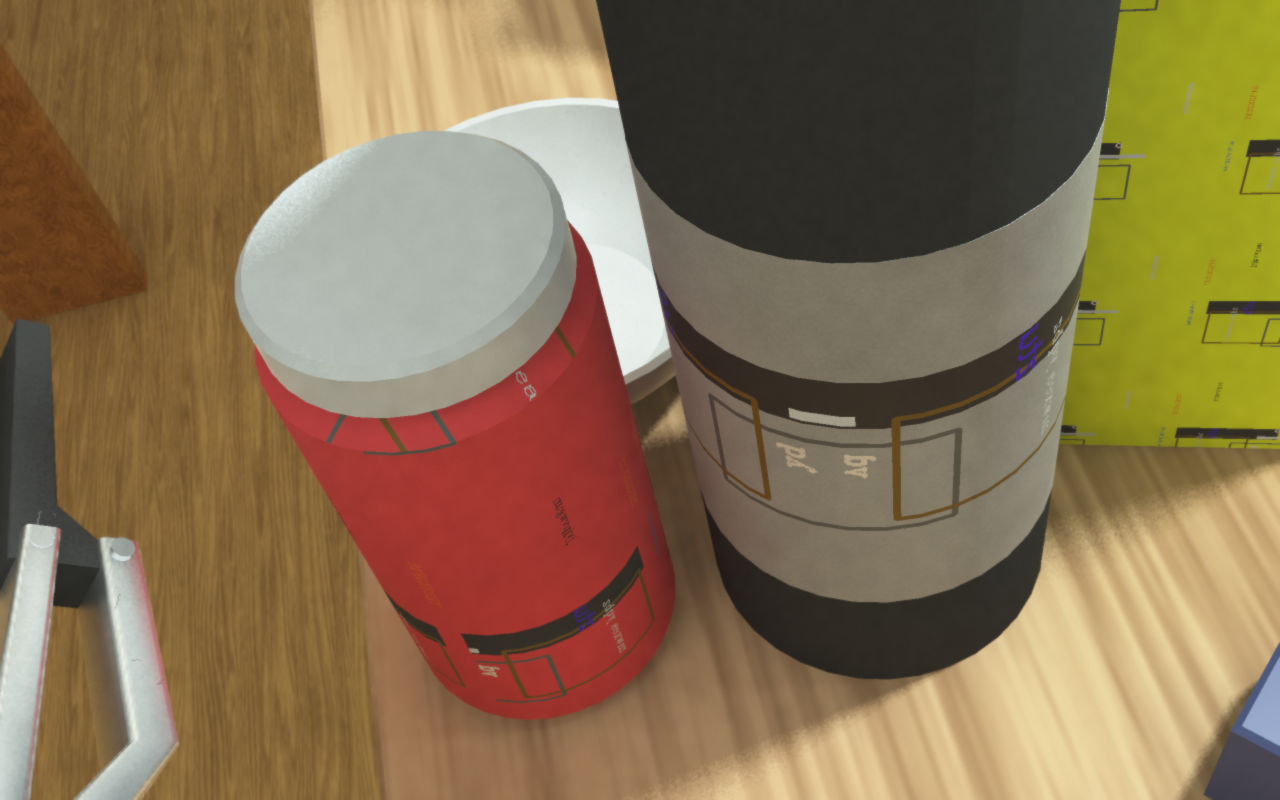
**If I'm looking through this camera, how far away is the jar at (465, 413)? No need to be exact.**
261 millimetres

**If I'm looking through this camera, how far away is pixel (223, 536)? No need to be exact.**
1478 millimetres

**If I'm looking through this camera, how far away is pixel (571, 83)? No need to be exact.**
514 millimetres

